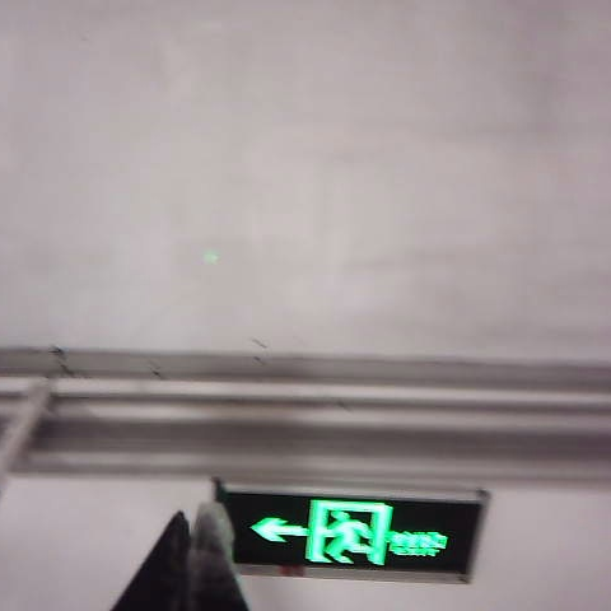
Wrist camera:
To line up with the marker at [1, 452], the gripper must shift left.
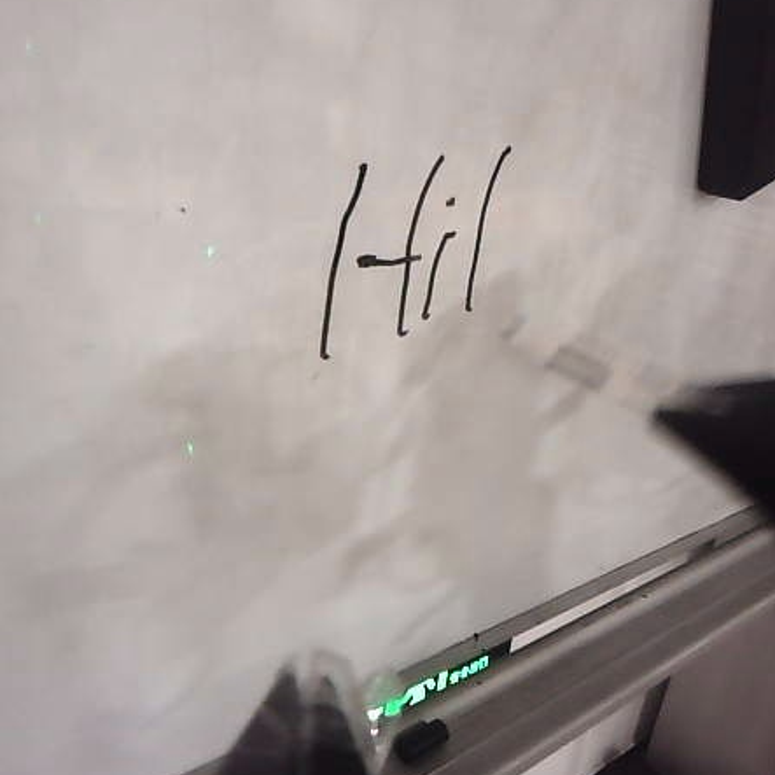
To line up with the black eraser at [754, 72], the gripper must shift right.
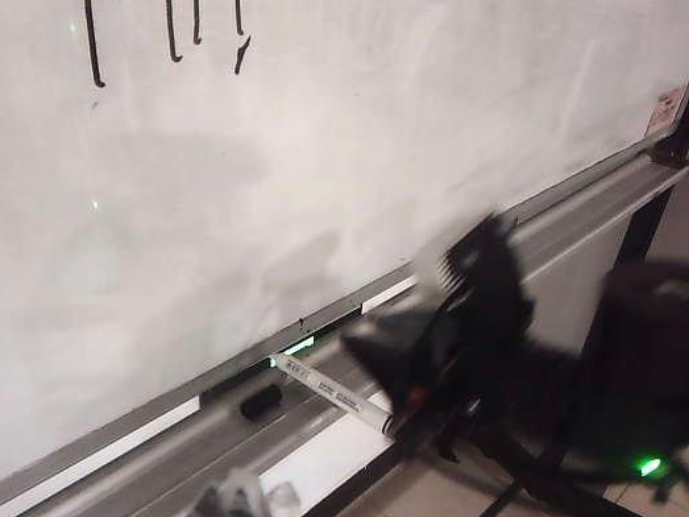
To line up with the tray at [111, 483], the gripper must shift left.
